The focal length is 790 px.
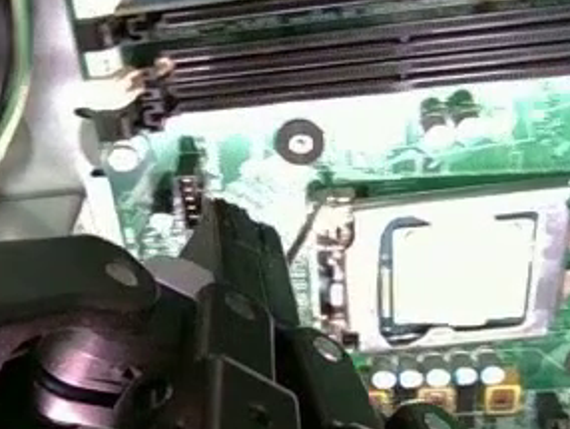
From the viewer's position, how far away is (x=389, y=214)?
202 millimetres

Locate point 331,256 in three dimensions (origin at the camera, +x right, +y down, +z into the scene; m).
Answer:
(0.012, 0.011, 0.210)

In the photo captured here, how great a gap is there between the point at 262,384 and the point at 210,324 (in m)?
0.016

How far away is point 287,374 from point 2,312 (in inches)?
1.89

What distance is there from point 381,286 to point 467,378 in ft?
0.127

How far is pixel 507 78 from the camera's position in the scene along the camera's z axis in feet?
0.605

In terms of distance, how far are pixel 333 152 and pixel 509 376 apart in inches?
3.39

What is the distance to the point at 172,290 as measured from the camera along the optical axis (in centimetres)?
12.6

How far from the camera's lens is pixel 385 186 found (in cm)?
20.4

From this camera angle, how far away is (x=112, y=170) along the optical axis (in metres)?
0.200

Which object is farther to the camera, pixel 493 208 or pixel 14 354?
pixel 493 208

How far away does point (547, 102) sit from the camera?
19.3 cm

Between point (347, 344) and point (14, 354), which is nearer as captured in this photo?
point (14, 354)

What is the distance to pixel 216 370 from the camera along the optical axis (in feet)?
0.313

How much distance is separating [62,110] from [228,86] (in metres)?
0.048

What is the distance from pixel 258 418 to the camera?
0.303 ft

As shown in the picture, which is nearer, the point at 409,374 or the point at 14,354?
the point at 14,354

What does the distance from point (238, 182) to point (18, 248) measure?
103mm

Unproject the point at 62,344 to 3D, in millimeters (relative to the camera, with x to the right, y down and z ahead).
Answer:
(-31, 18, 105)

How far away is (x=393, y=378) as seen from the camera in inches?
8.94

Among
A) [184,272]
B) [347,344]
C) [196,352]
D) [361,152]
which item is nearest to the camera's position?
[196,352]

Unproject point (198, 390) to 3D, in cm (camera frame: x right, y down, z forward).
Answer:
(-1.1, 2.1, 9.4)

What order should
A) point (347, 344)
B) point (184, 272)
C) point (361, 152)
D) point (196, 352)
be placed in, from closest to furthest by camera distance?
point (196, 352) < point (184, 272) < point (361, 152) < point (347, 344)
